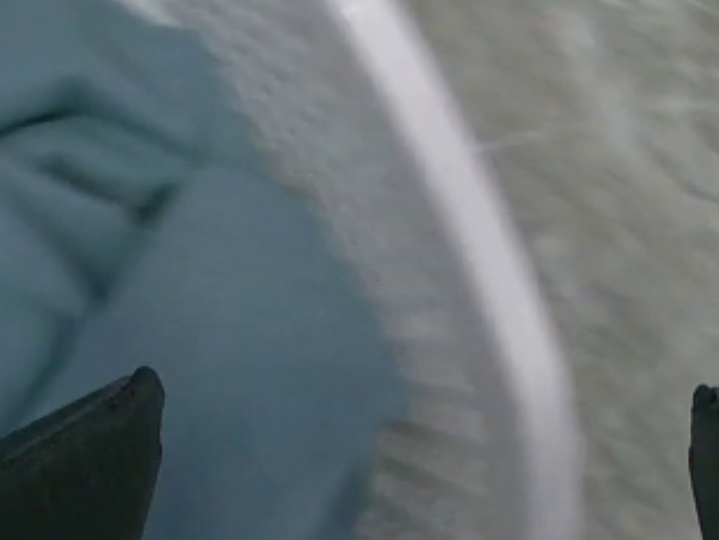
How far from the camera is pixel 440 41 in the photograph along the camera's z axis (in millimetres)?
274

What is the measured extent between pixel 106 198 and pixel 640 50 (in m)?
0.171

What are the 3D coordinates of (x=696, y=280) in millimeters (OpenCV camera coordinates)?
(111, 3, 291)

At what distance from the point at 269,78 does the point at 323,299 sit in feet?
0.171

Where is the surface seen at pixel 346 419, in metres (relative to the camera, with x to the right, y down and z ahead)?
(-0.003, 0.034, 0.212)

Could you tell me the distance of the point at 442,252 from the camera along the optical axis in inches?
7.41

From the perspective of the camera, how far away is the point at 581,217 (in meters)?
0.283

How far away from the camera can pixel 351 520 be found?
231 mm

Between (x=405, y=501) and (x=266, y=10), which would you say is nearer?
(x=266, y=10)

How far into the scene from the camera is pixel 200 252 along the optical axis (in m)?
0.217

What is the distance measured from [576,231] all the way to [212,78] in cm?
12.0

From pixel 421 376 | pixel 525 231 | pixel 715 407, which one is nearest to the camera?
pixel 715 407

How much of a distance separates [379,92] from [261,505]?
9.3cm

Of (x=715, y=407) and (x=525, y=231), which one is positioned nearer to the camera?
(x=715, y=407)

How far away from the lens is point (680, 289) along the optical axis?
0.290m

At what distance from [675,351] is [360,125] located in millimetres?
152

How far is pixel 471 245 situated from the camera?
0.593 feet

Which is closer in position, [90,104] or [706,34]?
[90,104]

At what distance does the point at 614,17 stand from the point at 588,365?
0.110 m

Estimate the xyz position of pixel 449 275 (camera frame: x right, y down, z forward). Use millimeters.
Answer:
(19, 1, 189)

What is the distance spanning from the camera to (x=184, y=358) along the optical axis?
209 millimetres

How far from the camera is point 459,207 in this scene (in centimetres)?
18.0

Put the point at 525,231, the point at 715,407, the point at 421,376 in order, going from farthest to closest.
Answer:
the point at 525,231 > the point at 421,376 > the point at 715,407
